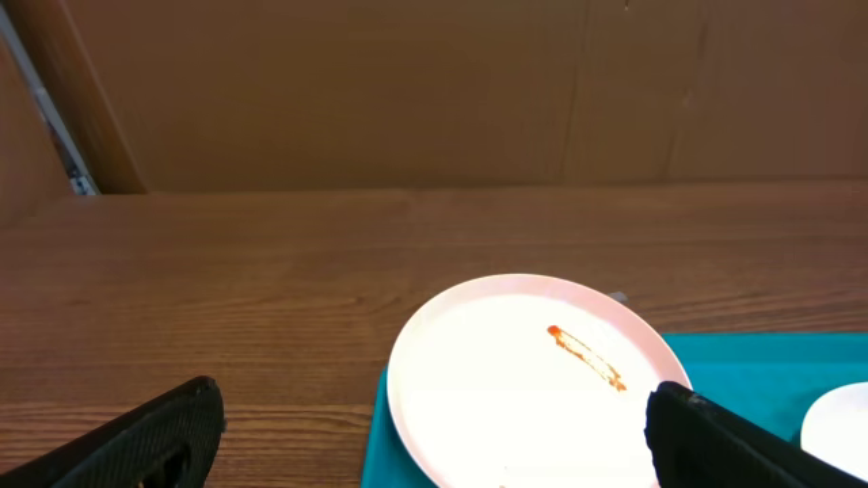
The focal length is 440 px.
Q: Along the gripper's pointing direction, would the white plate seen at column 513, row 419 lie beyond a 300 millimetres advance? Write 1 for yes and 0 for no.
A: 0
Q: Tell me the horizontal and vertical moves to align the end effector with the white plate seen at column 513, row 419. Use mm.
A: 50 right; 154 down
